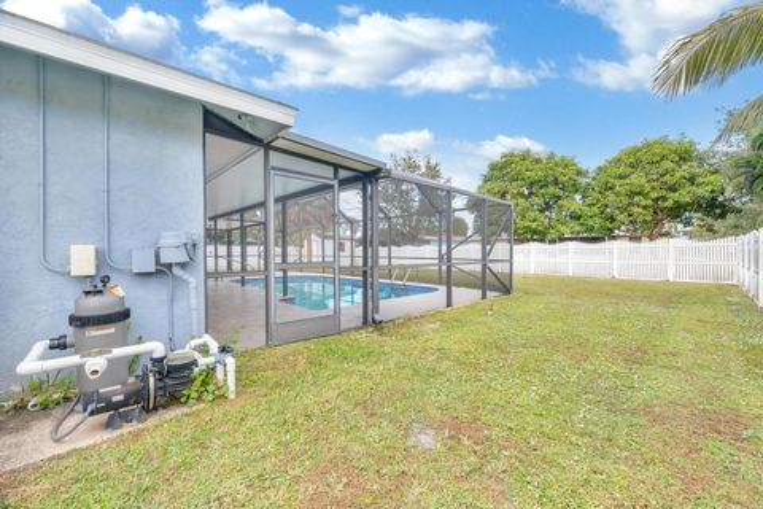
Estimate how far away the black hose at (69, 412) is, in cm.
222.3
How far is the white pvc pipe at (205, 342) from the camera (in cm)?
306.1
